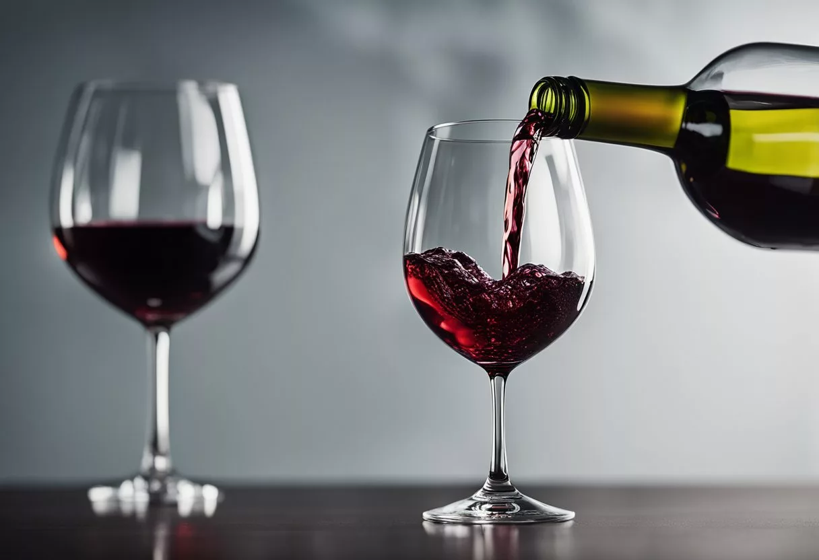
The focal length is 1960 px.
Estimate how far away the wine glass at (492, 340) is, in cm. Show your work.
Opposite edges: (499, 120), (499, 524)
True size ≈ 20.7 cm
Apparent size = 524 − 120 = 404 px
Depth = focal length × true size ÷ apparent size = 1960 × 20.7 ÷ 404 = 100.4 cm
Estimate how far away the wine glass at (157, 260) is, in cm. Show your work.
Opposite edges: (152, 82), (152, 505)
True size ≈ 24.3 cm
Apparent size = 505 − 82 = 423 px
Depth = focal length × true size ÷ apparent size = 1960 × 24.3 ÷ 423 = 112.6 cm
